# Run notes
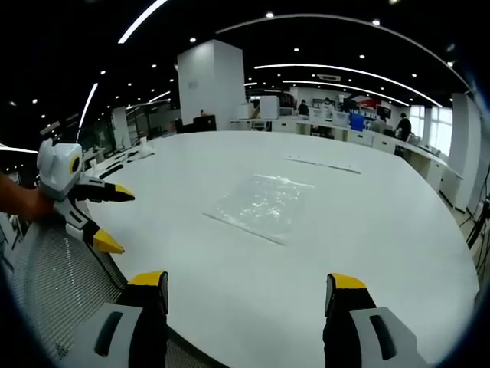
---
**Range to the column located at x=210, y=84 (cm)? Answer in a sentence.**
It's about 213.6 cm away.

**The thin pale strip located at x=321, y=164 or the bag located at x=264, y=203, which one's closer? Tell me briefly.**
The bag, it seems.

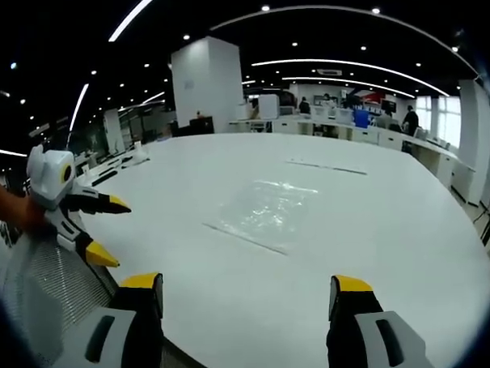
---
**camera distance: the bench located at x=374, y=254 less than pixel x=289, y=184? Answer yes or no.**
Yes

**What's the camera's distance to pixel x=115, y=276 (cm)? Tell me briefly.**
Roughly 18.5 cm.

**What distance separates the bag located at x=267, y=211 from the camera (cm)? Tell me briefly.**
Estimated at 32.6 cm.

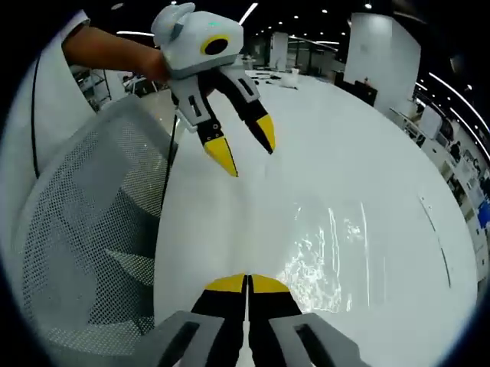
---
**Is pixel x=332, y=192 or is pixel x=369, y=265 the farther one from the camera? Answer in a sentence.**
I'd go with pixel x=332, y=192.

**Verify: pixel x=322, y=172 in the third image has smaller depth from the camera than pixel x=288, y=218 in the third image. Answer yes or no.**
No

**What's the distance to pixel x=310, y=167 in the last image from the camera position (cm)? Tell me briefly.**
Around 27.8 cm.

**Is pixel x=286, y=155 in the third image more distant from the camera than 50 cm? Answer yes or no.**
No

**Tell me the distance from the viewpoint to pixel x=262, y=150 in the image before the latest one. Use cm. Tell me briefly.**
Estimated at 77.2 cm.

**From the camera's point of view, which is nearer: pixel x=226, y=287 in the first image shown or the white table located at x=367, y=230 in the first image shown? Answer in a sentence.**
It looks like pixel x=226, y=287 in the first image shown is nearer.

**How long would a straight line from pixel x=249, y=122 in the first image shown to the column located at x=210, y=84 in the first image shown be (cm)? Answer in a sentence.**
It comes to 94.6 cm.

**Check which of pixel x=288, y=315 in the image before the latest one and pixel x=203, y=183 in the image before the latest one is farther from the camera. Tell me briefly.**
pixel x=203, y=183 in the image before the latest one

